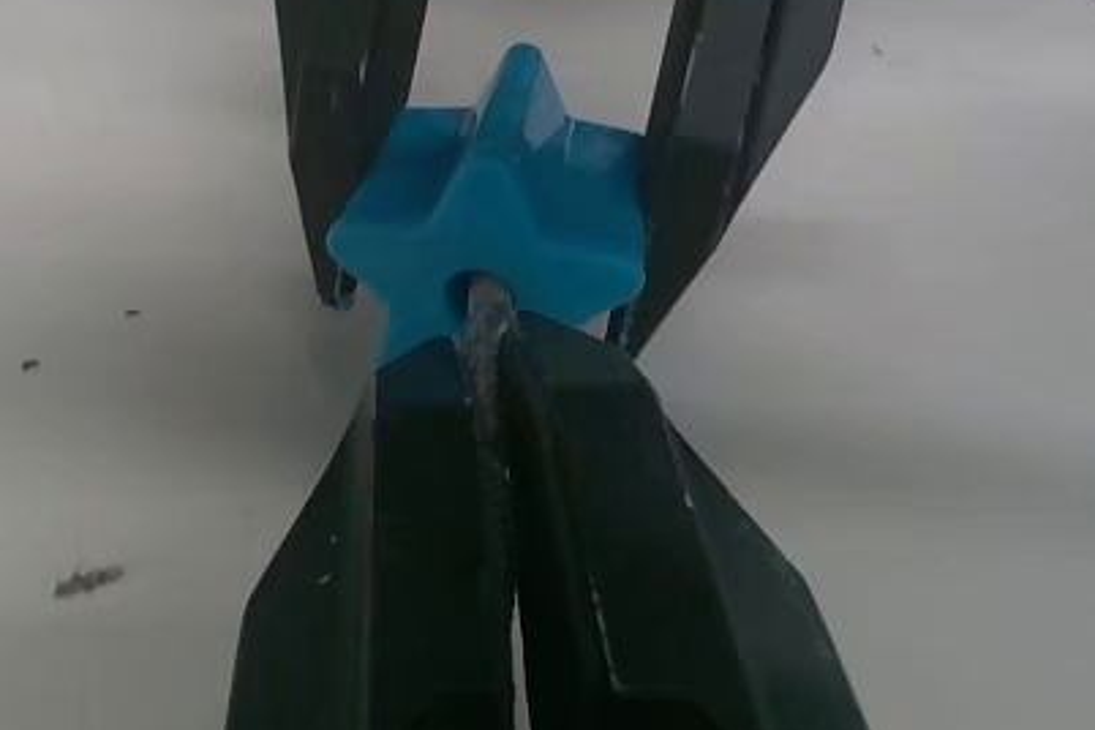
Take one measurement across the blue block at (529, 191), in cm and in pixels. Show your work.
Actual size ≈ 3.5 cm
Opposite edges: (332, 223), (641, 173)
Size in pixels = √((641 - 332)² + (223 - 173)²) = 313 px
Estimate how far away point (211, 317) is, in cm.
14.7
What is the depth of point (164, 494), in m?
0.126
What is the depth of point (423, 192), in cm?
11.7
